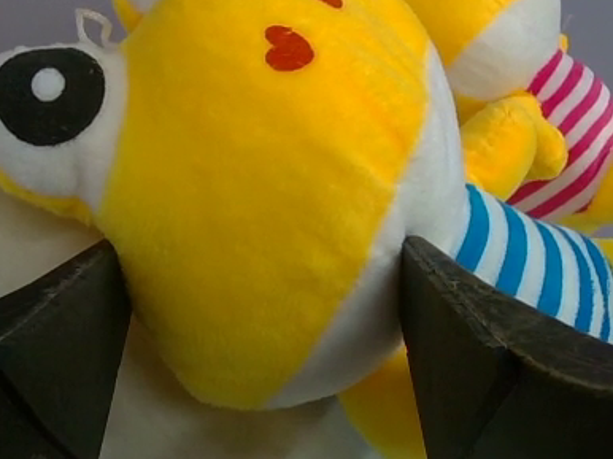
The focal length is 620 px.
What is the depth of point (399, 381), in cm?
14.8
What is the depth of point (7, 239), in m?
0.149
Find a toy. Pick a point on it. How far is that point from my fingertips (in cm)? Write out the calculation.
Where the fingertips would meet: pixel (262, 243), depth: about 14.9 cm
Toy: pixel (256, 150), depth: about 12.1 cm
Ahead = object depth - fingertip depth = 12.1 - 14.9 = -2.8 cm
Right of the fingertips: about 0.0 cm
Down from the fingertips: about -2.1 cm
Distance = sqrt(ahead^2 + right^2 + down^2) = sqrt((-2.8)^2 + 0.0^2 + (-2.1)^2) = 3.5 cm
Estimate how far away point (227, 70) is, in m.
0.124
